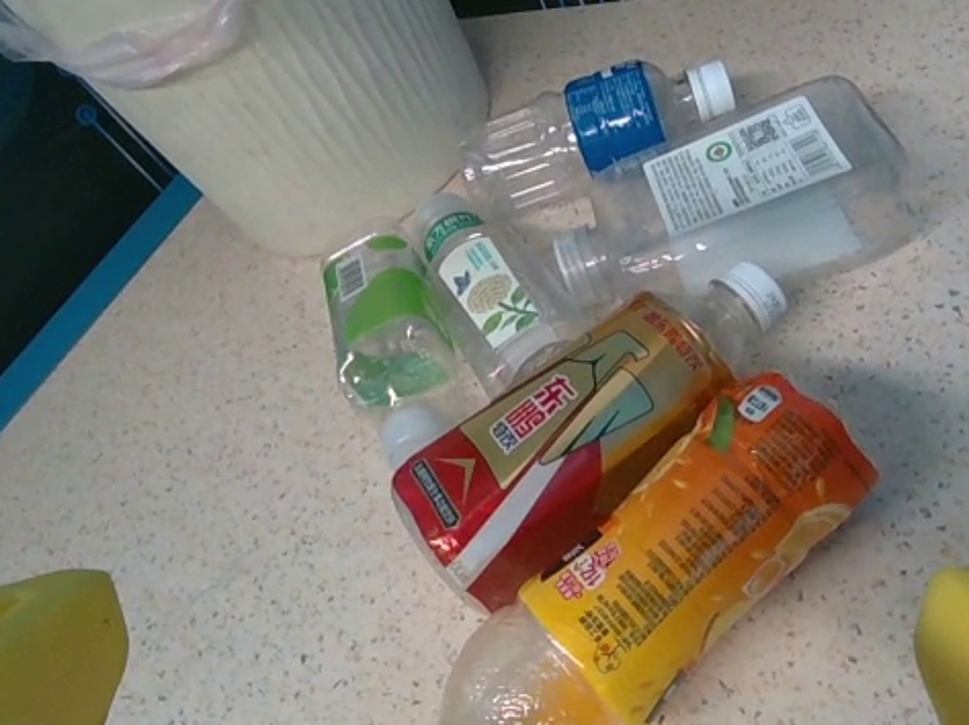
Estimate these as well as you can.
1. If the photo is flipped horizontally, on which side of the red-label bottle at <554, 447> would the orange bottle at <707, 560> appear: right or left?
left
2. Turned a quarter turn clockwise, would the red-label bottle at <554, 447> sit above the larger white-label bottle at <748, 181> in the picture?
yes
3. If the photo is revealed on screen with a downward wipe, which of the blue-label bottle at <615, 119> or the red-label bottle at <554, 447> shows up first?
the blue-label bottle
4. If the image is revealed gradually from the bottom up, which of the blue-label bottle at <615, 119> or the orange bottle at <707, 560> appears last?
the blue-label bottle
